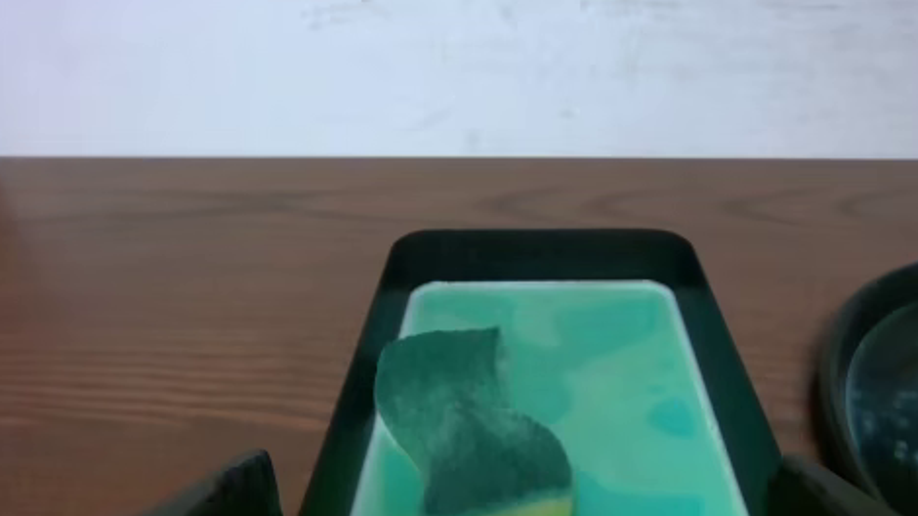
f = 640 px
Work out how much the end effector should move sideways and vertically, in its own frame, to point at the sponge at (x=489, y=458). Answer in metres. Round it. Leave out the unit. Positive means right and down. (-0.01, 0.12)
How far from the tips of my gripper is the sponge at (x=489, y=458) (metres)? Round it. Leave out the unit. 0.17
